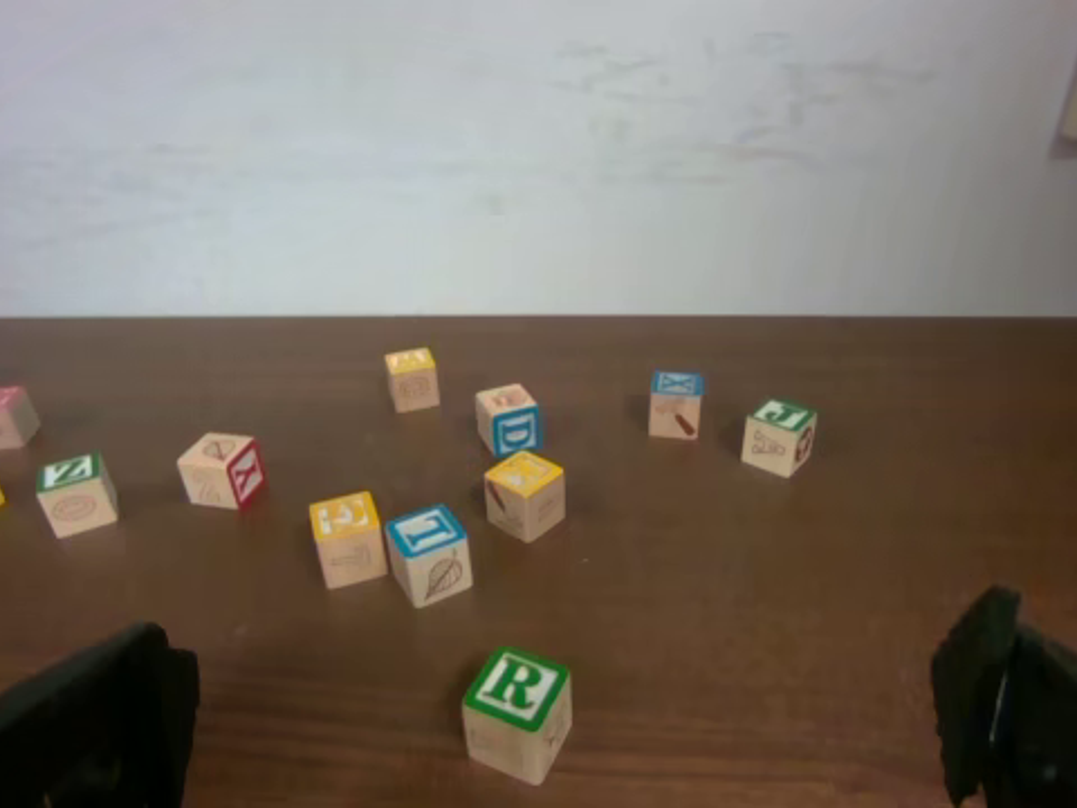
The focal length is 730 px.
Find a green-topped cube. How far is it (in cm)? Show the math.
Position in the image: (521, 692)
Edge pixels: (495, 766), (540, 658)
Size in the image = sqrt((540 - 495)**2 + (766 - 658)**2) = 117 px
Physical size ~ 4.0 cm
Depth = focal length * physical size / size in the image = 730 * 4.0 / 117 = 25.0 cm
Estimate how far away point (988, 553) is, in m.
0.354
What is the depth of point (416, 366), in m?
0.483
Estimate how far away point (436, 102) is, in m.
0.549
